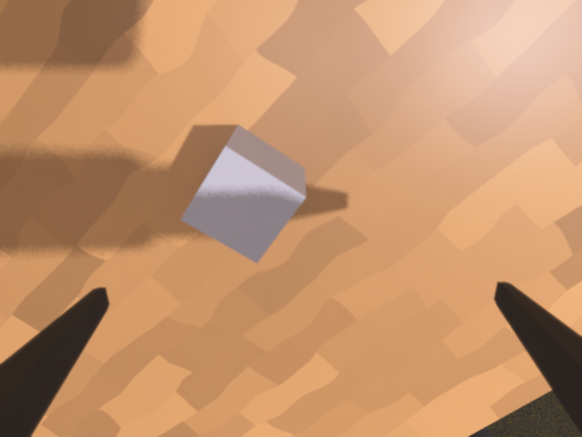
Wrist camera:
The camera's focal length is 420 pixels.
1. Find which of the surface at [509, 267] and the cube at [247, 196] lies farther from the camera.
the surface at [509, 267]
2. How much distance separates the camera from the surface at [350, 301]? No need to be exact.
about 17cm
3. is the camera less than 30cm away from the surface at [349, 350]
yes
4. The surface at [236, 284] and the surface at [146, 121]: which is further from the camera?
the surface at [236, 284]
5. Please compute the straight-line distance between the surface at [146, 121] and the cube at [247, 196]. No need to be exact.
about 5cm
6. Estimate the camera's range to the surface at [306, 255]. No need to be exact.
about 16cm
